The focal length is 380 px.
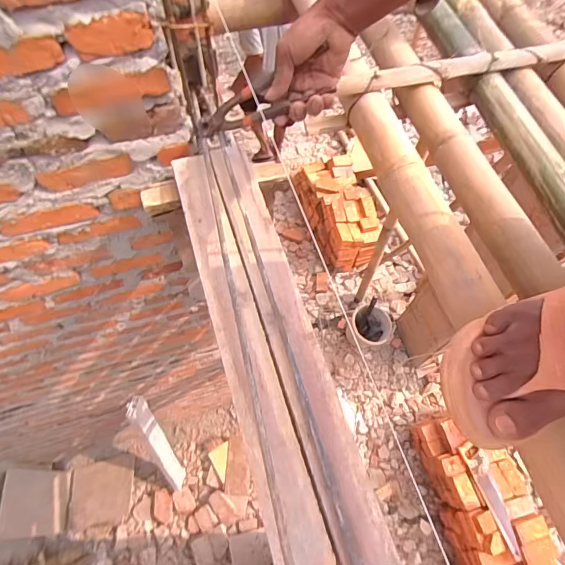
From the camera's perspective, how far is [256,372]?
45.5 cm

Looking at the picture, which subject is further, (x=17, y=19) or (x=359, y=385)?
(x=359, y=385)

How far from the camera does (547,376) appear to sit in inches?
13.00

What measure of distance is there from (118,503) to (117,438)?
326 millimetres

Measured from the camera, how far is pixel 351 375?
2.357 metres

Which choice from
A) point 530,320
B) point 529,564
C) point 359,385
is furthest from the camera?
point 359,385

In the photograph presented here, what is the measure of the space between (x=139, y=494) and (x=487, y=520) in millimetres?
1723

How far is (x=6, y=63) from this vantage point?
43.3 centimetres

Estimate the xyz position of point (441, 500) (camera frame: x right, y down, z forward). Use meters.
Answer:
(0.840, 1.152, 2.027)

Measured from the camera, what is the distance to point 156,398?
1671 millimetres

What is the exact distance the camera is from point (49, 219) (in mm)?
644

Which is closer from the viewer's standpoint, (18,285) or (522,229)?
(522,229)

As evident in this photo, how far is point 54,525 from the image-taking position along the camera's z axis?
1.930 meters

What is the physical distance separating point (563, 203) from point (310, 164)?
2187mm

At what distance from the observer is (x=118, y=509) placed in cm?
201.7

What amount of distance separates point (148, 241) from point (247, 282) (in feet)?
1.156

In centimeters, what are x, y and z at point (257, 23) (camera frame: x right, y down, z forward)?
(-5.1, -53.3, 79.0)

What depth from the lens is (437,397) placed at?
7.461 feet

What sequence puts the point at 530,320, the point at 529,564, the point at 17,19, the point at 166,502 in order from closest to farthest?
the point at 530,320 < the point at 17,19 < the point at 529,564 < the point at 166,502

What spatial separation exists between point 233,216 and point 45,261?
16.40 inches

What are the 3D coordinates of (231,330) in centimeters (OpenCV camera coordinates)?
(-6.4, 6.0, 48.0)

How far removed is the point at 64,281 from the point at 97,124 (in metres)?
0.389

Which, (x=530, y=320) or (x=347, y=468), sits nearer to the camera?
(x=530, y=320)
